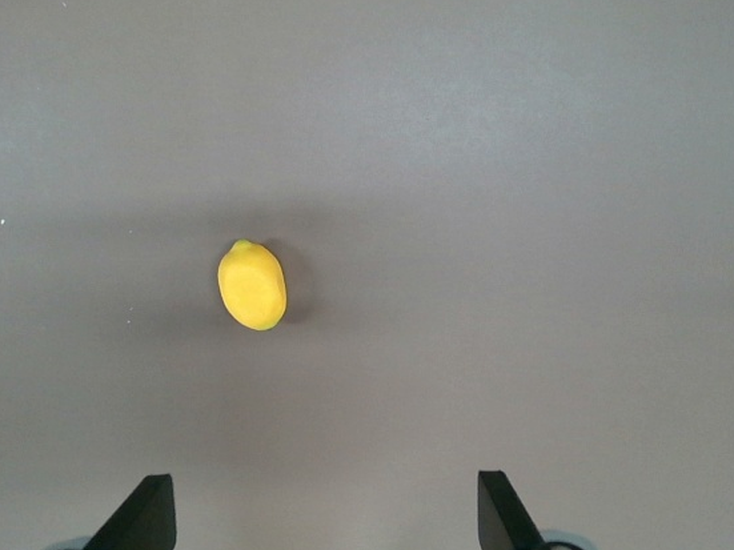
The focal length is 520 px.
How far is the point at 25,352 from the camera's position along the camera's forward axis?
0.556 meters

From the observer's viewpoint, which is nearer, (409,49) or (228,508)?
(409,49)

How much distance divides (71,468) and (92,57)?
454mm

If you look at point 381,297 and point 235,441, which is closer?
point 381,297

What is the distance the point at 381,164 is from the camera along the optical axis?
0.510 metres

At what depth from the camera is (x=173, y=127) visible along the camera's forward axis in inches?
19.74

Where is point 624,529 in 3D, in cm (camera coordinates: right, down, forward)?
(31.0, 30.7, 60.9)

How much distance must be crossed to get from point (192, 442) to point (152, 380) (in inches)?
3.41

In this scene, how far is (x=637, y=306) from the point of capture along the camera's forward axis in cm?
54.4

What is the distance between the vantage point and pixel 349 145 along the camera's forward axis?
50.6cm

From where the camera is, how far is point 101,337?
552 mm

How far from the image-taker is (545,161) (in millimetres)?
509

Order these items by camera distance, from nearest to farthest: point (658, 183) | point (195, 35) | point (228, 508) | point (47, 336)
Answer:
point (195, 35) < point (658, 183) < point (47, 336) < point (228, 508)

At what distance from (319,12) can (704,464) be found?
0.641 metres

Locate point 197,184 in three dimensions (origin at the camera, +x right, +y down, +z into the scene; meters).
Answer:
(-0.169, -0.090, 0.515)

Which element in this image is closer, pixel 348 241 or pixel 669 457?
pixel 348 241

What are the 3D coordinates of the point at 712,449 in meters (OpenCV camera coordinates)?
(0.395, 0.200, 0.583)

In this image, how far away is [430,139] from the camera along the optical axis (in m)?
0.504

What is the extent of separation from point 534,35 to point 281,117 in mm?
248

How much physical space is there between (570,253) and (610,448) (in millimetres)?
237

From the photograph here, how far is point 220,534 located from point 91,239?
379 mm

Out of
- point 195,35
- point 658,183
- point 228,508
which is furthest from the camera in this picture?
point 228,508

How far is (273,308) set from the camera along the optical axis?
493 mm
